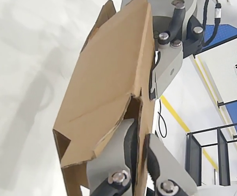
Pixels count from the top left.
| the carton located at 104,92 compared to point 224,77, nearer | carton located at 104,92 |
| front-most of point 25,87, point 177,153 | point 25,87 |
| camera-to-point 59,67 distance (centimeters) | 33 |
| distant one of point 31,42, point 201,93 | point 201,93 |
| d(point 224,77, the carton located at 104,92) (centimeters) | 372 |
